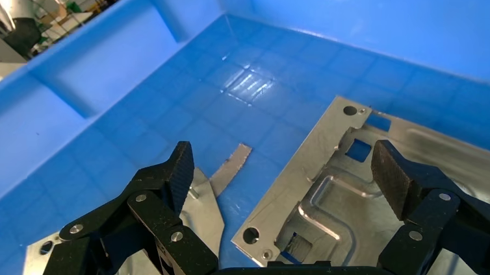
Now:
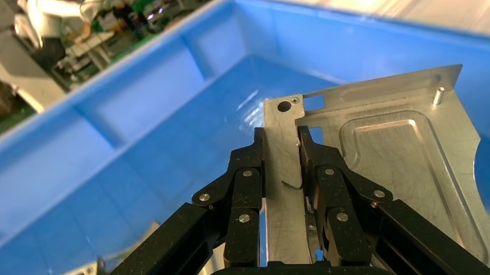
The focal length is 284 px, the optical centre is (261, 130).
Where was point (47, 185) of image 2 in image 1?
[13, 159]
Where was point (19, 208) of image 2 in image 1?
out of view
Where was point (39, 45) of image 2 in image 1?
[12, 28]
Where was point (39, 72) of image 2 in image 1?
[16, 57]
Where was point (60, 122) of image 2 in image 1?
[18, 90]
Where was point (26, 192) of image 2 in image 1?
out of view
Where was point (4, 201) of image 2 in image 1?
out of view
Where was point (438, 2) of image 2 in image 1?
out of view
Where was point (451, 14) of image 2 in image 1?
out of view
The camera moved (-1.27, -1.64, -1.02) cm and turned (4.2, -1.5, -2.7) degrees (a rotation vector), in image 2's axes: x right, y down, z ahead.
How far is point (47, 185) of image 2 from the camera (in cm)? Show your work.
In image 1: (13, 159)
Lens distortion: small
With the camera's turn undone = (13, 159) rotated by (-4.2, 1.5, 2.7) degrees = (22, 168)
Parallax in x = 22 − 47 = -25 px
Pixels from centre = 22 − 261 = -239 px
Depth = (focal length × move right − pixels from centre × move ahead) / parallax = (284 × (-1.27) − (-239) × (-1.02)) / (-25) = (-360.68 − 243.78) / (-25) = -604.46 / (-25) = 24.2 cm
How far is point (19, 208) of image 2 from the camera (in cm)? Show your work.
In image 1: out of view, so can't triangulate
Depth by eye ≈ 23.3 cm
